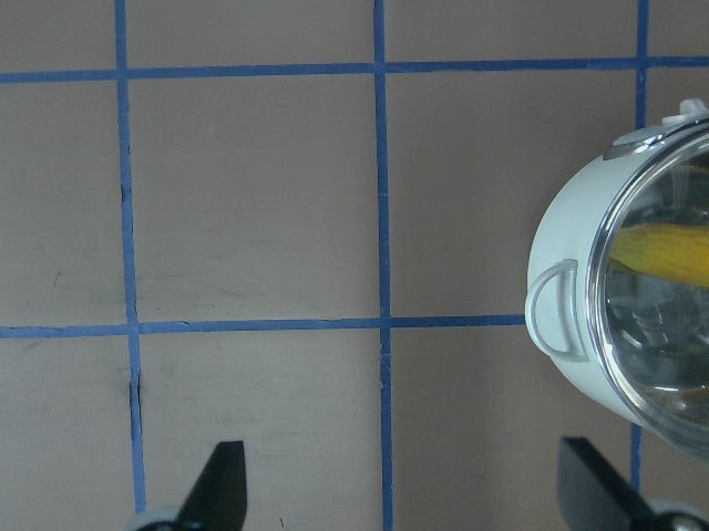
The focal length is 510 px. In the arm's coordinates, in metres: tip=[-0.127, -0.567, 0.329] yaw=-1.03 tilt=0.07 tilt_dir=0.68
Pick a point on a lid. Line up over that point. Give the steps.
Lid: at (648, 268)
Where the gripper would land: (374, 315)
Offset right in the picture ≈ 0.212 m
Offset up in the picture ≈ 0.046 m
Picture right, in the arm's axes = (cos(yaw), sin(yaw)) = (cos(-1.03), sin(-1.03)) = (0.515, -0.857)
Picture up, in the arm's axes = (-sin(yaw), cos(yaw)) = (0.857, 0.515)
Move = offset right × picture right + offset up × picture up = 0.212 × (0.515, -0.857) + 0.046 × (0.857, 0.515) = (0.149, -0.158) m
Target = tip + move = (-0.127, -0.567) + (0.149, -0.158) = (0.022, -0.725) m
Length of the move = √(0.149² + (-0.158)²) = 0.217 m
Already lined up (within 0.02 m)? 0.217 ≥ 0.02, so no
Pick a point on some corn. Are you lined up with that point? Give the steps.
Corn: at (668, 251)
Where the gripper would land: (374, 315)
Offset right in the picture ≈ 0.223 m
Offset up in the picture ≈ 0.059 m
Picture right, in the arm's axes = (cos(yaw), sin(yaw)) = (cos(-1.03), sin(-1.03)) = (0.515, -0.857)
Picture up, in the arm's axes = (-sin(yaw), cos(yaw)) = (0.857, 0.515)
Move = offset right × picture right + offset up × picture up = 0.223 × (0.515, -0.857) + 0.059 × (0.857, 0.515) = (0.165, -0.161) m
Target = tip + move = (-0.127, -0.567) + (0.165, -0.161) = (0.038, -0.728) m
Length of the move = √(0.165² + (-0.161)²) = 0.231 m
Lined up (within 0.02 m)? 0.231 ≥ 0.02, so no
